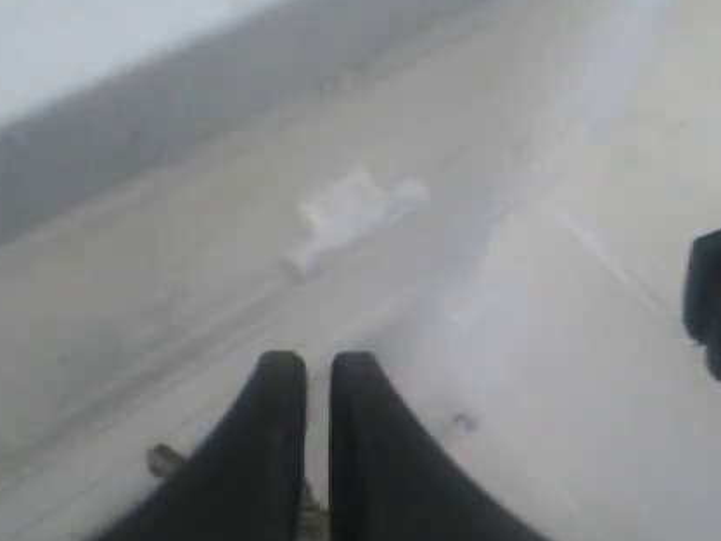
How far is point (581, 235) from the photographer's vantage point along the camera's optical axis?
15.07 inches

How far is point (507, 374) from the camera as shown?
337mm

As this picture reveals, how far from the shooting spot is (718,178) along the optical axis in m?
0.409

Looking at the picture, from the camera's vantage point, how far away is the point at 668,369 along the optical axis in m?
0.346

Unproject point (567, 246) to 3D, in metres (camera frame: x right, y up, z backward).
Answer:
(0.091, 0.011, -0.379)

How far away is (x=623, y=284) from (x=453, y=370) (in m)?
0.090

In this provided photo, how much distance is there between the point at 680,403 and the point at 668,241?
0.082 metres

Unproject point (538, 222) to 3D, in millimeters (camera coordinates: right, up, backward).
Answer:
(80, 22, -386)

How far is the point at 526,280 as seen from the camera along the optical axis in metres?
0.364

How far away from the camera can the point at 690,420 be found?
33.4 cm

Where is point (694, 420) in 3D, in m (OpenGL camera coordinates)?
(0.126, -0.057, -0.334)

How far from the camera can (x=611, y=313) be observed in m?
0.359

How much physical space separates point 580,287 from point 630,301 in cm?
2.1

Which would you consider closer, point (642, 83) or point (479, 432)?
point (479, 432)

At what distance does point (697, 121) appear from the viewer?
16.93 inches

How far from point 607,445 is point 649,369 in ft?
0.133

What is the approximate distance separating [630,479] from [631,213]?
13.0 cm

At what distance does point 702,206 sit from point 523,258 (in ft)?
0.308

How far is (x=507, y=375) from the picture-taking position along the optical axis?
0.336m
